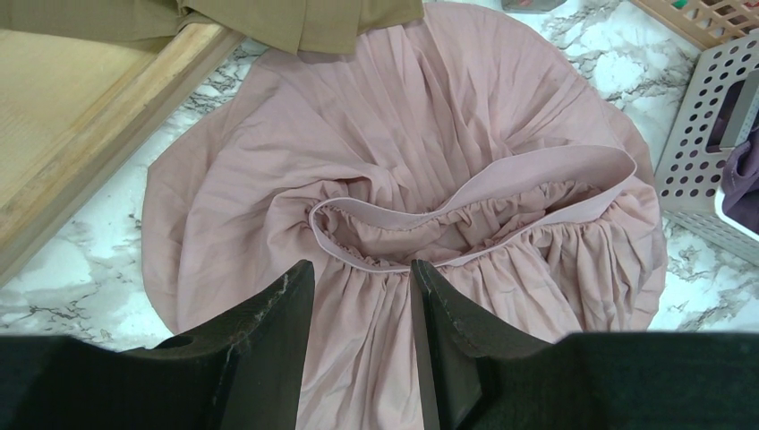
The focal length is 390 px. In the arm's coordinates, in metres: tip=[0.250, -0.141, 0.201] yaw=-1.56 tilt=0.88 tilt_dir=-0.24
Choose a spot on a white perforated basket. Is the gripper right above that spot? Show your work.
White perforated basket: pixel (688, 170)
Where the gripper would land: (324, 245)
Error right in the picture ≈ 0.382 m
Error up in the picture ≈ 0.062 m
Picture right, in the arm's axes = (cos(yaw), sin(yaw)) = (cos(-1.56), sin(-1.56)) = (0.011, -1.000)
Picture up, in the arm's axes = (-sin(yaw), cos(yaw)) = (1.000, 0.011)
Move = error right × picture right + error up × picture up = 0.382 × (0.011, -1.000) + 0.062 × (1.000, 0.011) = (0.066, -0.381) m
New position = tip + move = (0.250, -0.141) + (0.066, -0.381) = (0.316, -0.522) m
Distance to move = √(0.066² + (-0.381)²) = 0.387 m
Lined up (within 0.02 m)? 0.387 ≥ 0.02, so no
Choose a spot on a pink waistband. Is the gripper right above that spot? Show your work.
Pink waistband: pixel (599, 166)
Where the gripper would land: (324, 245)
Error right in the picture ≈ 0.221 m
Error up in the picture ≈ 0.057 m
Picture right, in the arm's axes = (cos(yaw), sin(yaw)) = (cos(-1.56), sin(-1.56)) = (0.011, -1.000)
Picture up, in the arm's axes = (-sin(yaw), cos(yaw)) = (1.000, 0.011)
Move = error right × picture right + error up × picture up = 0.221 × (0.011, -1.000) + 0.057 × (1.000, 0.011) = (0.059, -0.220) m
New position = tip + move = (0.250, -0.141) + (0.059, -0.220) = (0.309, -0.361) m
Distance to move = √(0.059² + (-0.220)²) = 0.228 m
Lined up (within 0.02 m)? 0.228 ≥ 0.02, so no
